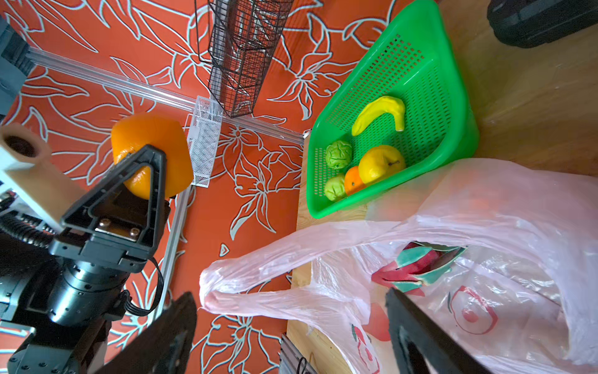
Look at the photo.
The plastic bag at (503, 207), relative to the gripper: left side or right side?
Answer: Confirmed: right.
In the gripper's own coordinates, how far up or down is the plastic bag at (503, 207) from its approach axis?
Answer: Approximately 0.1 cm up.
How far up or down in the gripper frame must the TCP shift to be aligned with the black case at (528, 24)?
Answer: Estimate: 12.6 cm up.
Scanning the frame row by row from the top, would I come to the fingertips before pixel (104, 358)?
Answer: Yes.
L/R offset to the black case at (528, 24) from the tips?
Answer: 24.7 cm to the right, more or less.
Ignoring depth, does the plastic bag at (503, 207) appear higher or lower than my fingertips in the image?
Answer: The plastic bag at (503, 207) is higher in the image.
